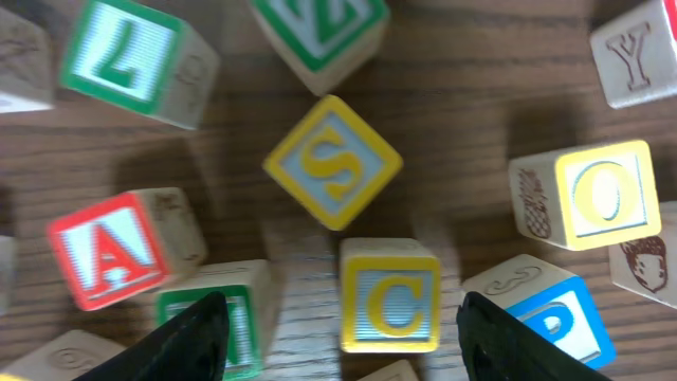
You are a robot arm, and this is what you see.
- To push the yellow-faced cube seen at x=388, y=265 closer to the red-edged block seen at x=128, y=243, which way in the camera image should the gripper shove it, left or right?
= left
- Suppose a toss meant for the yellow letter block seen at x=334, y=163 hit the red-edged block seen at x=128, y=243 instead. Did it go wide to the right or left of the target, as seen by the camera?
= left
